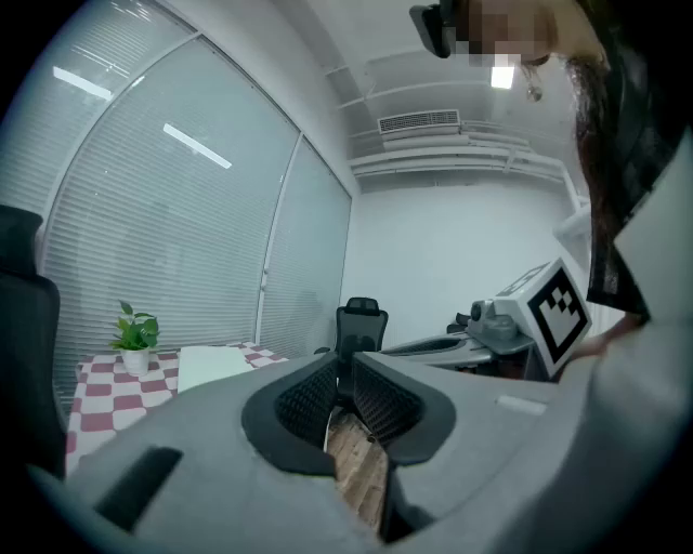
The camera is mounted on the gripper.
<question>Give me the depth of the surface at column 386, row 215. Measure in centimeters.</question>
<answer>It's 209.9 cm away.</answer>
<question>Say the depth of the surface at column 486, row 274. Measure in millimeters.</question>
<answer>Roughly 1564 mm.</answer>
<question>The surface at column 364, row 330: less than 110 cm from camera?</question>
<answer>No</answer>
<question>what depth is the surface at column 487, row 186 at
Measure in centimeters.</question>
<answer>174.9 cm or so.</answer>
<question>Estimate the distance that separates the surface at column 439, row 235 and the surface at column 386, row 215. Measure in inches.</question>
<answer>My estimate is 28.9 in.</answer>
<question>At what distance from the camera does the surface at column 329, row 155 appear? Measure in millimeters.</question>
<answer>Roughly 1556 mm.</answer>
